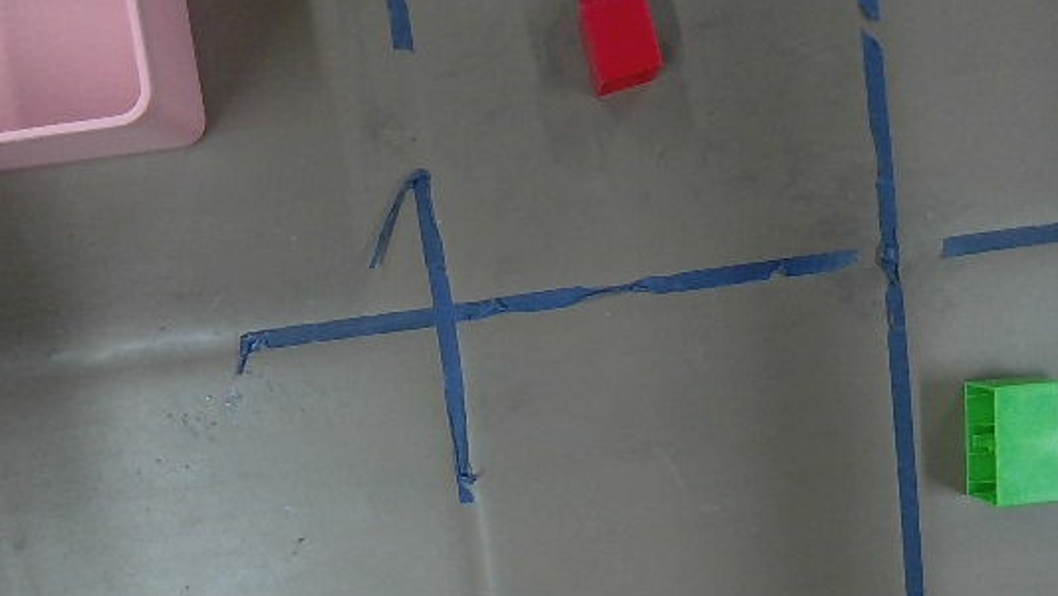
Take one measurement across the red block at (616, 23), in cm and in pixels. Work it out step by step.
Real size ~ 3.3 cm
Opposite edges: (582, 31), (650, 16)
Size in pixels = sqrt((650 - 582)**2 + (31 - 16)**2) = 70 px
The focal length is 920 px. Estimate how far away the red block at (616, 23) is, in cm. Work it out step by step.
Depth = focal length * real size / size in pixels = 920 * 3.3 / 70 = 43.4 cm
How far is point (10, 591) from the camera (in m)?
0.499
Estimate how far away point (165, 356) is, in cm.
48.4
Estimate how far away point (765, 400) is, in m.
0.497
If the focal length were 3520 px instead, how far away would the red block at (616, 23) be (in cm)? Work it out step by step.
Depth = focal length * real size / size in pixels = 3520 * 3.3 / 70 = 165.9 cm
